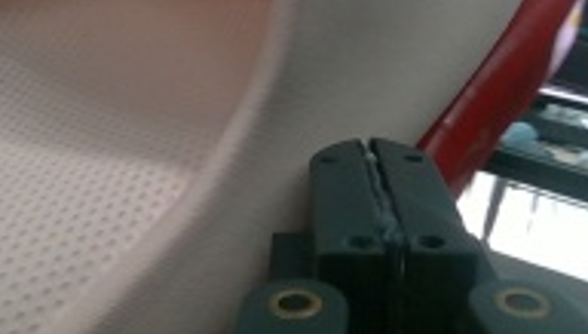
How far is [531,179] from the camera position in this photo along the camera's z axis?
3.137 feet

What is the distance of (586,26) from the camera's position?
4.853 feet

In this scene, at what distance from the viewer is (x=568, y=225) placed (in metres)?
1.987

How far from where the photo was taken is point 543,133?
1.356 m

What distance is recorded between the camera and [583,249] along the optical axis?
185.3 cm
